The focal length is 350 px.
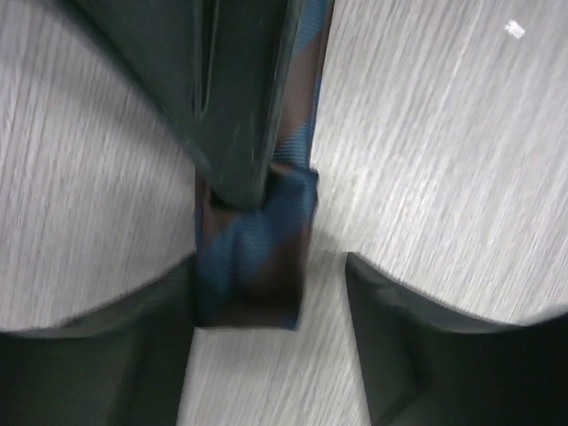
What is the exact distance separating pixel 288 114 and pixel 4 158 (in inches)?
4.55

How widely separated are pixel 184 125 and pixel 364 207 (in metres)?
0.090

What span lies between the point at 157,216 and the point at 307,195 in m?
0.070

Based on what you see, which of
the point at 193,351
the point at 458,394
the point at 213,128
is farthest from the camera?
the point at 193,351

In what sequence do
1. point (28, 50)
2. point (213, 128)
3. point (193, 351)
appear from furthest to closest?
point (193, 351) > point (28, 50) > point (213, 128)

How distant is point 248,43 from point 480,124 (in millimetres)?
120

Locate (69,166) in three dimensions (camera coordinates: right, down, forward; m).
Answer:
(-0.088, -0.020, 0.141)

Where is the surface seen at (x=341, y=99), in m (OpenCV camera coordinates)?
(0.024, -0.049, 0.147)

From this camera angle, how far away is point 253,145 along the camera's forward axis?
0.329 feet

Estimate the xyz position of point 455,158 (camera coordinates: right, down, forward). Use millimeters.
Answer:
(77, -26, 157)

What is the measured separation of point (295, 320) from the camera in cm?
12.4

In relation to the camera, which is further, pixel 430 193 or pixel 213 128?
pixel 430 193

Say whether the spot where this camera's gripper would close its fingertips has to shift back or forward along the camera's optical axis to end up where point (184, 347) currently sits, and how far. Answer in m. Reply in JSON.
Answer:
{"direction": "back", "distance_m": 0.032}

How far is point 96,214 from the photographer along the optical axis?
0.478ft

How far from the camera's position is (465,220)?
16.3 centimetres

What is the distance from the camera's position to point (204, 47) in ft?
0.280

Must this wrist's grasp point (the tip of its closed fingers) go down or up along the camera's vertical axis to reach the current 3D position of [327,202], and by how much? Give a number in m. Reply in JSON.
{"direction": "up", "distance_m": 0.024}

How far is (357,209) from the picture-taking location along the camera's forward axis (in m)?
0.156

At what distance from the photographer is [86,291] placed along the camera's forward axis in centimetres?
15.1

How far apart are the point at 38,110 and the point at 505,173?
20.3 cm

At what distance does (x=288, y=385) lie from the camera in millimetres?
169

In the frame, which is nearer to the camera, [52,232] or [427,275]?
[52,232]

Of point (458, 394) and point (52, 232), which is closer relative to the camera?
point (458, 394)

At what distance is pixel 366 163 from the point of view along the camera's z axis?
0.153 meters

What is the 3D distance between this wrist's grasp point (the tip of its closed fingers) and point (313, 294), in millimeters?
28

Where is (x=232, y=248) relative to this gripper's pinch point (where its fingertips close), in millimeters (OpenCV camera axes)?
(-14, -7, -32)
